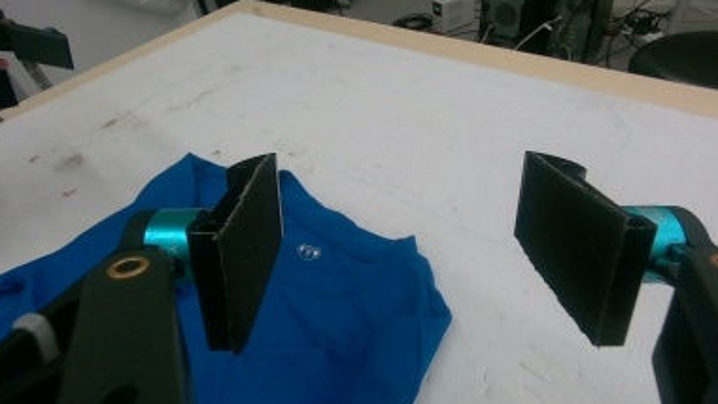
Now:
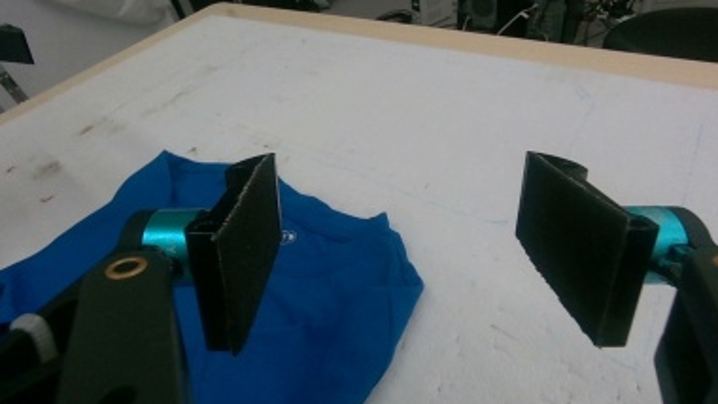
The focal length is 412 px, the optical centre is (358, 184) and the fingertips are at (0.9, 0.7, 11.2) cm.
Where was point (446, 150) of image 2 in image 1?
[476, 172]
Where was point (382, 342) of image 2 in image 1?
[409, 374]
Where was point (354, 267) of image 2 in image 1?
[380, 291]
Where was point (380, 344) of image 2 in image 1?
[407, 376]
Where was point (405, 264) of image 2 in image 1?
[433, 291]
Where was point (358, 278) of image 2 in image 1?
[384, 303]
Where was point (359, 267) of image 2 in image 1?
[386, 291]
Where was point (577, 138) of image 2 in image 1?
[611, 169]
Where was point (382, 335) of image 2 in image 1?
[409, 366]
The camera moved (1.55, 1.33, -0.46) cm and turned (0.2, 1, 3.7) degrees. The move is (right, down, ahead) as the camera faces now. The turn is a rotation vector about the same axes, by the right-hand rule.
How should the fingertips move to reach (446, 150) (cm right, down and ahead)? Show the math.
Same point in image 1: (476, 172)
Lens distortion: small
With the camera's turn undone = (476, 172) rotated by (-0.2, -1, -3.7) degrees = (467, 166)
Disparity in x = 467 - 446 = 21 px
Pixels from centre = 467 - 358 = 109 px
Depth = (focal length × move right - pixels from centre × move ahead) / disparity = (412 × 1.55 - 109 × (-0.46)) / 21 = (638.6 - (-50.14)) / 21 = 688.74 / 21 = 32.8 cm
Right of the camera = (x - centre x) × depth / focal length = (446 - 358) × 32.8 / 412 = 7.0 cm
Down from the camera = (y - centre y) × depth / focal length = (150 - 184) × 32.8 / 412 = -2.7 cm
From the fingertips = (right, down, depth) - fingertips = (7.0, -2.7, 32.8) - (0.9, 0.7, 11.2) = (6.1, -3.4, 21.6) cm
Between the fingers? no
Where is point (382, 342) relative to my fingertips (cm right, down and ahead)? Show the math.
Same point in image 1: (409, 374)
Lens distortion: small
With the camera's turn undone = (409, 374) rotated by (-0.2, -1, -3.7) degrees = (414, 372)
Disparity in x = 414 - 382 = 32 px
Pixels from centre = 414 - 358 = 56 px
Depth = (focal length × move right - pixels from centre × move ahead) / disparity = (412 × 1.55 - 56 × (-0.46)) / 32 = (638.6 - (-25.76)) / 32 = 664.36 / 32 = 20.8 cm
Right of the camera = (x - centre x) × depth / focal length = (382 - 358) × 20.8 / 412 = 1.2 cm
Down from the camera = (y - centre y) × depth / focal length = (342 - 184) × 20.8 / 412 = 8.0 cm
From the fingertips = (right, down, depth) - fingertips = (1.2, 8.0, 20.8) - (0.9, 0.7, 11.2) = (0.3, 7.3, 9.6) cm
Between the fingers? no
